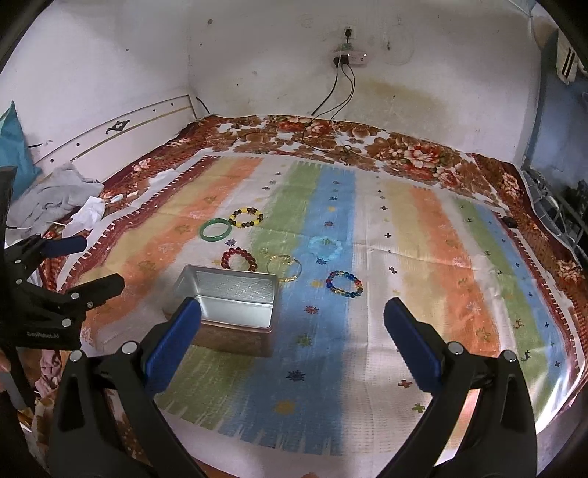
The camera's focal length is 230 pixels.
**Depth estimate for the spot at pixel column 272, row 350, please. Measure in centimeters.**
roughly 27.1 centimeters

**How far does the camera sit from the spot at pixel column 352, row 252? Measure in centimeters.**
roughly 45.6 centimeters

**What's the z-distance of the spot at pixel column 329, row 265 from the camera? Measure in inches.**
roughly 16.8 inches

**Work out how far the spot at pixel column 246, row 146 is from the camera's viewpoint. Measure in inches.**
roughly 36.7 inches

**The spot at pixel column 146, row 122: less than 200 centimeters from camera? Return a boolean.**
true

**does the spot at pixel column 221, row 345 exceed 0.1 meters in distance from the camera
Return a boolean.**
true

